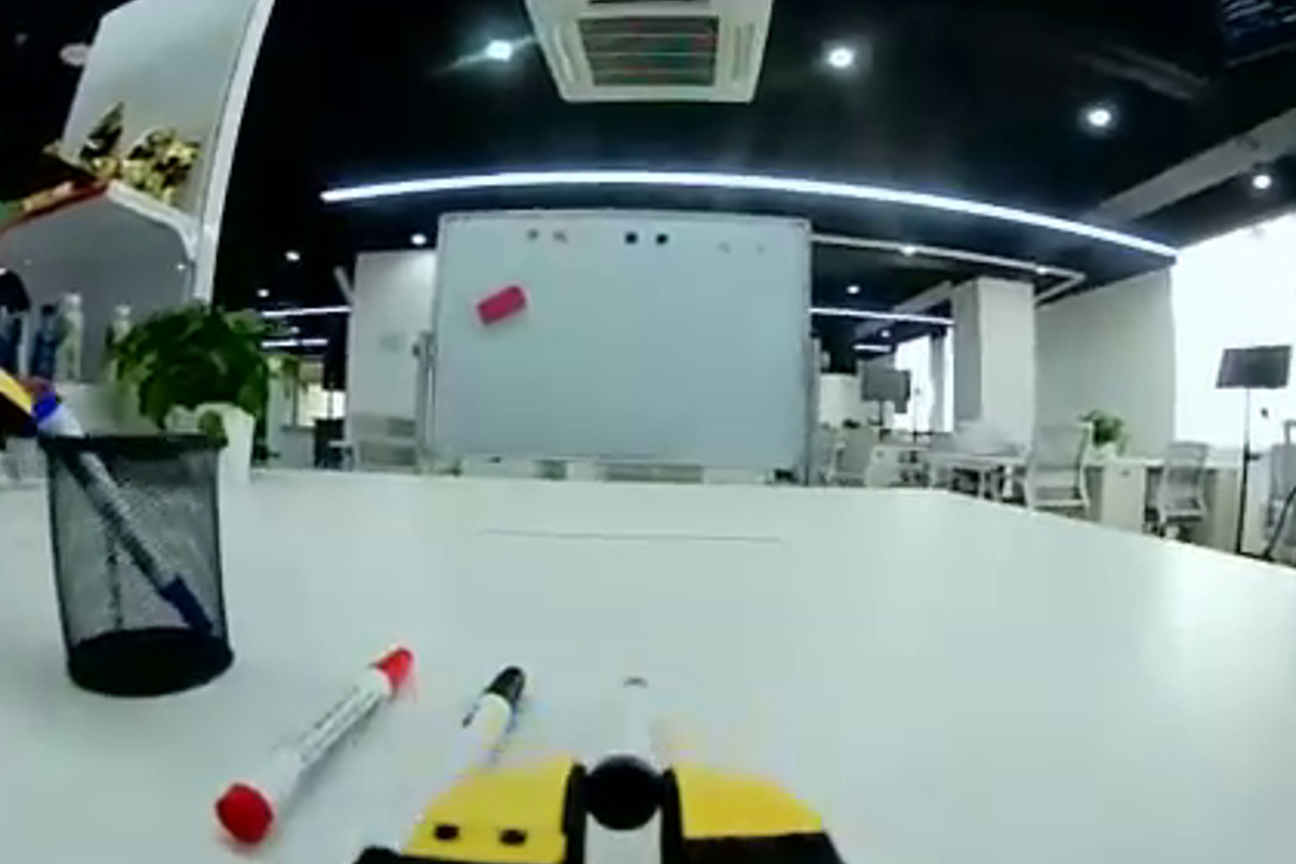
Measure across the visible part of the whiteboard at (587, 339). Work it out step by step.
Physical span: about 88.8 cm
Endpoints: (433, 333), (813, 349)
Span in pixels = sqrt((813 - 433)^2 + (349 - 333)^2) = 380 px
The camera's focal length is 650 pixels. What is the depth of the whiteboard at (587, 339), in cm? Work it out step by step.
Depth = focal length * physical span / span in pixels = 650 * 88.8 / 380 = 151.9 cm
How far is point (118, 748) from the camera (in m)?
0.143
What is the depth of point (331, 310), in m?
5.157
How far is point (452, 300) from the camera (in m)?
1.476
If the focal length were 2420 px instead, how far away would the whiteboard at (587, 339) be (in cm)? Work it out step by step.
Depth = focal length * physical span / span in pixels = 2420 * 88.8 / 380 = 565.5 cm
